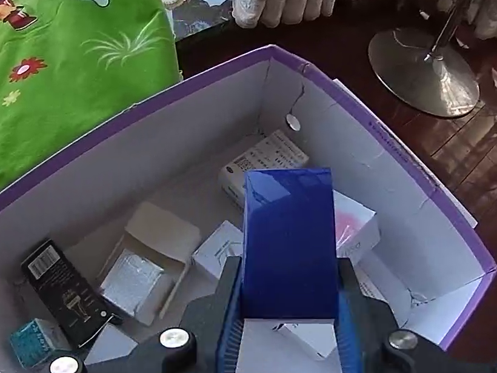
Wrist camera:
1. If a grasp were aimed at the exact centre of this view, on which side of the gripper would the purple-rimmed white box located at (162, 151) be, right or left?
left
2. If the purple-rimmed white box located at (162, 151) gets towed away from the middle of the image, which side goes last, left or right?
right
